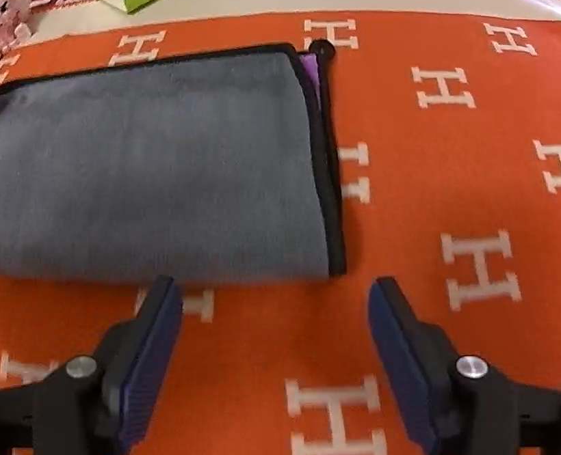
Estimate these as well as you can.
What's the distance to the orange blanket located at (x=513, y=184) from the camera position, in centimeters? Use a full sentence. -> From the lens, the orange blanket located at (x=513, y=184) is about 24.9 cm away.
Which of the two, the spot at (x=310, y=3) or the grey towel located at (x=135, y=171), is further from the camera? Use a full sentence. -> From the camera's viewpoint, the farther of the spot at (x=310, y=3) and the grey towel located at (x=135, y=171) is the spot at (x=310, y=3).
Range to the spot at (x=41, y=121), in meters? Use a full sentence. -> From the viewpoint of this photo, the spot at (x=41, y=121) is 0.289 m away.
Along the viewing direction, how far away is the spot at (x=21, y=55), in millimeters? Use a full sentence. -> The spot at (x=21, y=55) is at a depth of 358 mm.
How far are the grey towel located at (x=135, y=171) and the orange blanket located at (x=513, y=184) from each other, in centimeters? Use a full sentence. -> Measured point to point, the grey towel located at (x=135, y=171) and the orange blanket located at (x=513, y=184) are 24.9 cm apart.
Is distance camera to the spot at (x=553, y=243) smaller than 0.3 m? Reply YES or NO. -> YES
